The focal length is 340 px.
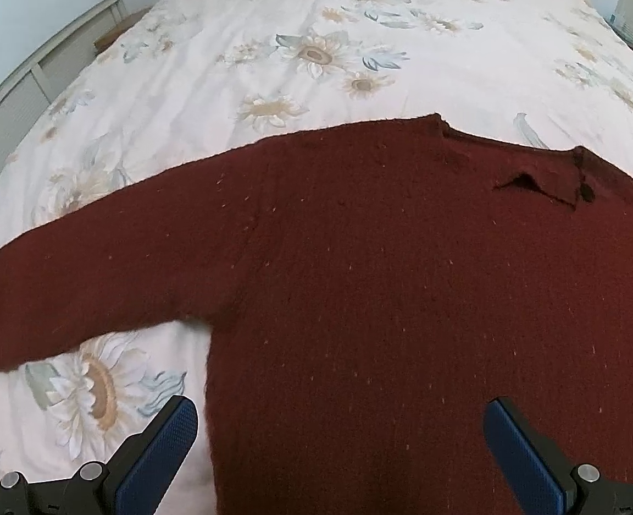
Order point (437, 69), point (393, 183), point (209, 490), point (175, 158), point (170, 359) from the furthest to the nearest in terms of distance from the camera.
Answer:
point (437, 69) > point (175, 158) > point (393, 183) > point (170, 359) > point (209, 490)

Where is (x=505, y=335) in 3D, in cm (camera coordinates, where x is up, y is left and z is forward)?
(-5.0, -12.7, 19.8)

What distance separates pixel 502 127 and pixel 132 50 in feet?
2.512

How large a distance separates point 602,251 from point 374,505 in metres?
0.276

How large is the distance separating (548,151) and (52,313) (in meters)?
0.514

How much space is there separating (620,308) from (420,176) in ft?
0.678

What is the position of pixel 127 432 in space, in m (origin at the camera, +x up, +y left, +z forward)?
(-0.119, 0.138, 0.191)

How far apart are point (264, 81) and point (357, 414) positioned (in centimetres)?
39.1

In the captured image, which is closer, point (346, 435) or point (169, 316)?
point (346, 435)

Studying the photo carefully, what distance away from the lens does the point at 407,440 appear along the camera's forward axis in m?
0.173

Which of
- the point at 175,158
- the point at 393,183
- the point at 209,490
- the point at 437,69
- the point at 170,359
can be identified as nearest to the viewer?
the point at 209,490

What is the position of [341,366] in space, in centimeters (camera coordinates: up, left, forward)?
(-6.7, -1.5, 20.1)

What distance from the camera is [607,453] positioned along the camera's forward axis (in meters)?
0.140

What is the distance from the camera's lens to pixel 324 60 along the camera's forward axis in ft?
1.343

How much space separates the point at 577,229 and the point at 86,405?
43.6cm

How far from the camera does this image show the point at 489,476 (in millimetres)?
153

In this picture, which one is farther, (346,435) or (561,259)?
(561,259)

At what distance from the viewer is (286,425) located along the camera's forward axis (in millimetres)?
185

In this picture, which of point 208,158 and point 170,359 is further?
point 208,158

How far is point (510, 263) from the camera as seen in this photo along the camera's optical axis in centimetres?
22.5

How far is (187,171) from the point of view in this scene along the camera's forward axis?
293 mm

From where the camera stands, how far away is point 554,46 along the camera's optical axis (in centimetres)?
46.4

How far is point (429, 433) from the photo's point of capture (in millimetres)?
174
